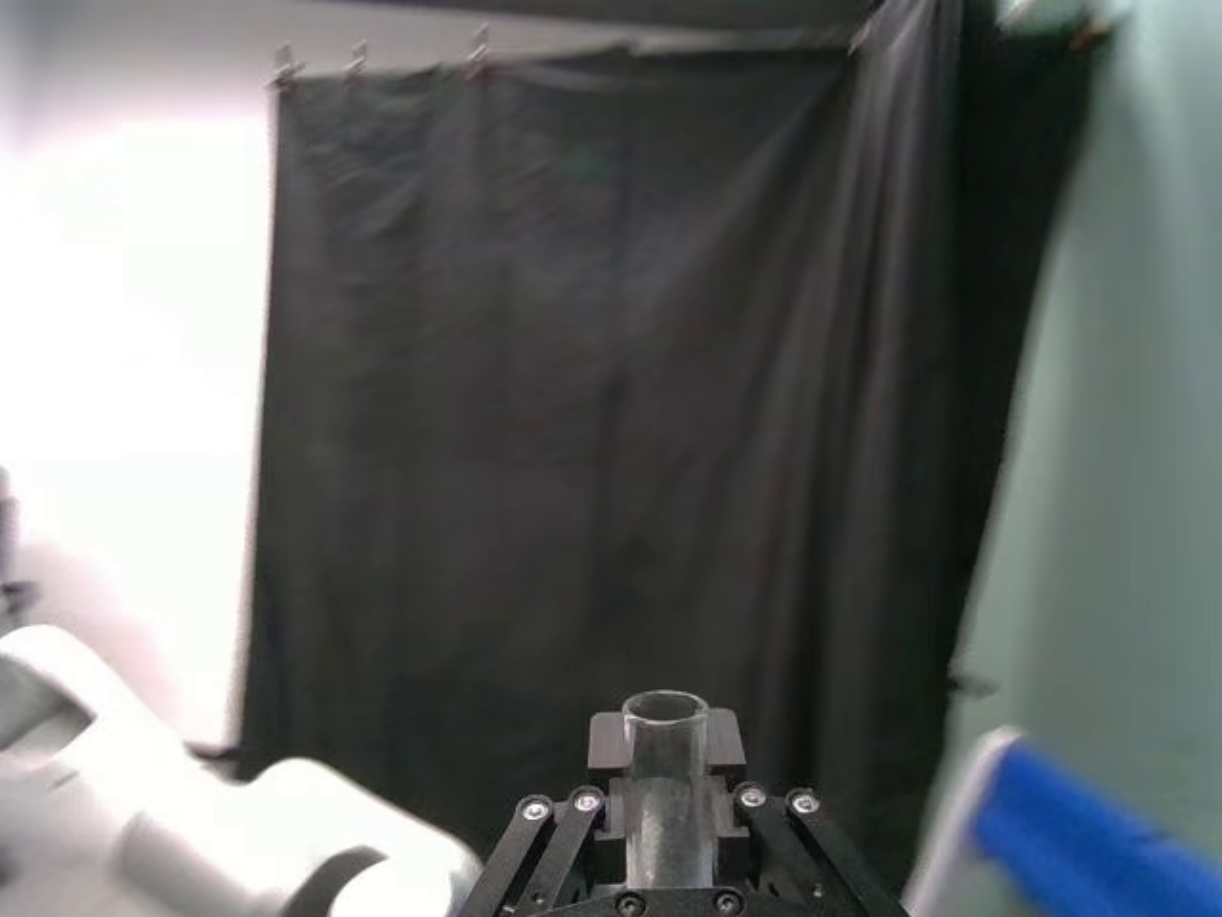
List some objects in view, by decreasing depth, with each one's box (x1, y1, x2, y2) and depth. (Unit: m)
1. metal clip: [273, 44, 304, 90]; 1.409 m
2. metal clip: [344, 42, 369, 82]; 1.379 m
3. metal clip: [466, 23, 491, 78]; 1.328 m
4. black curtain: [241, 0, 1088, 886]; 1.269 m
5. metal clip: [1069, 15, 1115, 52]; 1.115 m
6. blue and white object: [903, 728, 1222, 917]; 0.410 m

